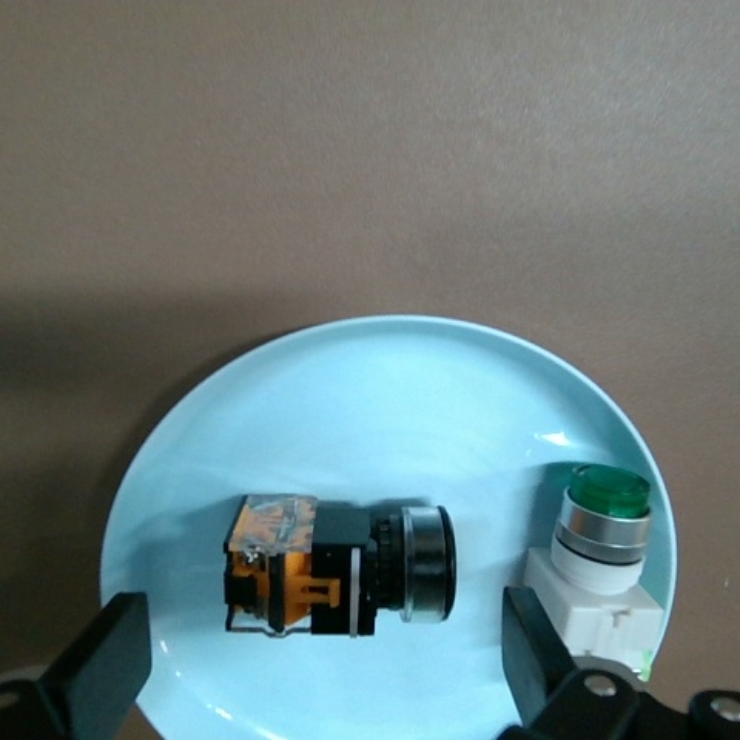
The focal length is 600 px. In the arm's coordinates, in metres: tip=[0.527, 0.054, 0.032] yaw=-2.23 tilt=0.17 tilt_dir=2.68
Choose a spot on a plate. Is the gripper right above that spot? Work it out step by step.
Plate: pixel (452, 415)
Where the gripper would land: (330, 589)
Error right in the image ≈ 0.040 m
Error up in the image ≈ 0.040 m
Image right, in the arm's axes = (cos(yaw), sin(yaw)) = (cos(-2.23), sin(-2.23)) = (-0.612, -0.790)
Image up, in the arm's axes = (-sin(yaw), cos(yaw)) = (0.790, -0.612)
Move = error right · image right + error up · image up = 0.040 · (-0.612, -0.790) + 0.040 · (0.790, -0.612) = (0.007, -0.056) m
Goal = tip + move = (0.527, 0.054) + (0.007, -0.056) = (0.534, -0.002) m
Distance to move = √(0.007² + (-0.056)²) = 0.056 m
Lined up (within 0.02 m)? 0.056 ≥ 0.02, so no
